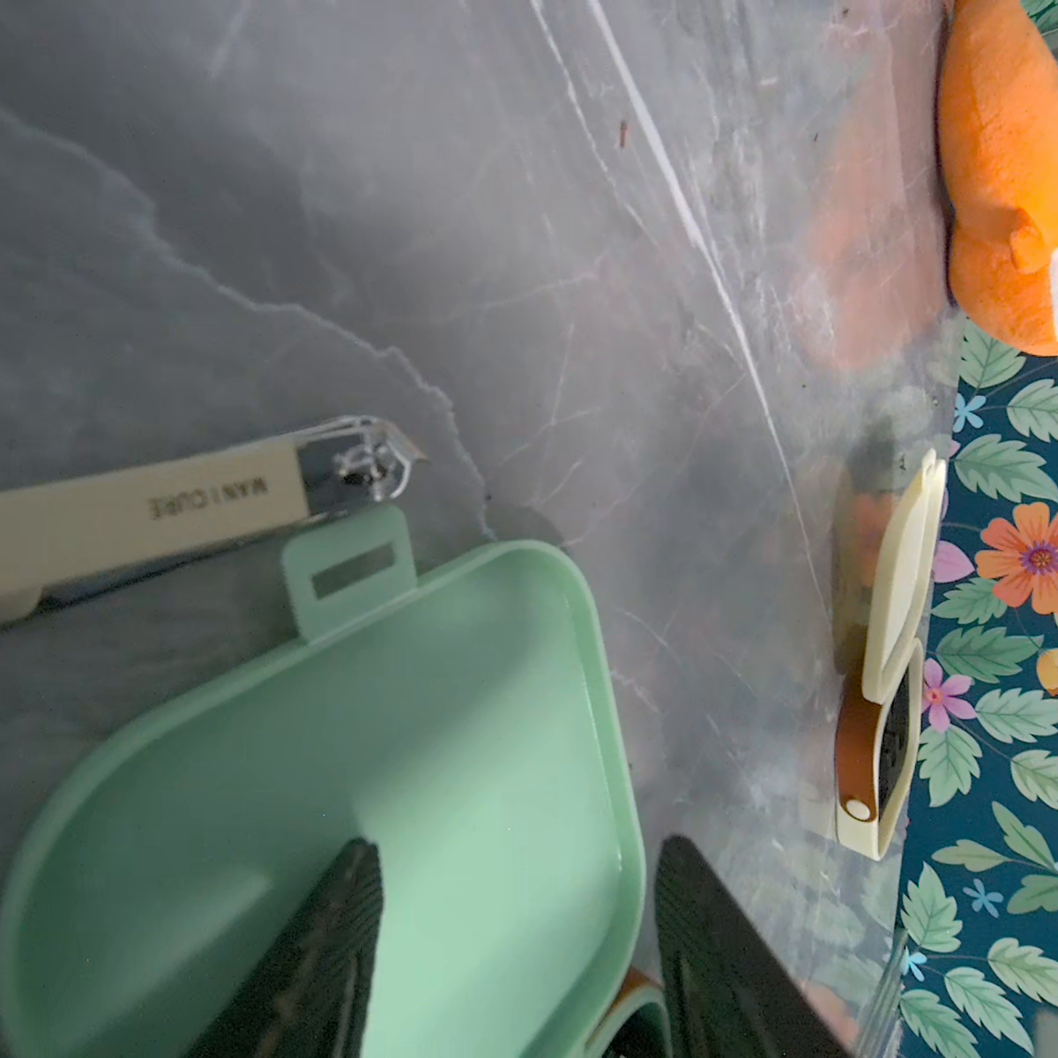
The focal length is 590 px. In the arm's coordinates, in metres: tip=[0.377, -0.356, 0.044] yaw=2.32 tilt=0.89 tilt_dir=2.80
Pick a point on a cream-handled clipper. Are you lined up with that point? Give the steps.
Cream-handled clipper: at (149, 521)
Where the gripper would land, going straight down: (430, 808)
Gap right in the picture ~ -0.043 m
Gap up in the picture ~ 0.054 m
Picture right, in the arm's axes = (cos(yaw), sin(yaw)) = (cos(2.32), sin(2.32)) = (-0.681, 0.732)
Picture up, in the arm's axes = (-sin(yaw), cos(yaw)) = (-0.732, -0.681)
Move = gap right * picture right + gap up * picture up = -0.043 * (-0.681, 0.732) + 0.054 * (-0.732, -0.681) = (-0.010, -0.068) m
Target = tip + move = (0.377, -0.356) + (-0.010, -0.068) = (0.367, -0.424) m
Distance to move = sqrt((-0.010)**2 + (-0.068)**2) = 0.069 m
Lined up (within 0.02 m)? 0.069 >= 0.02, so no
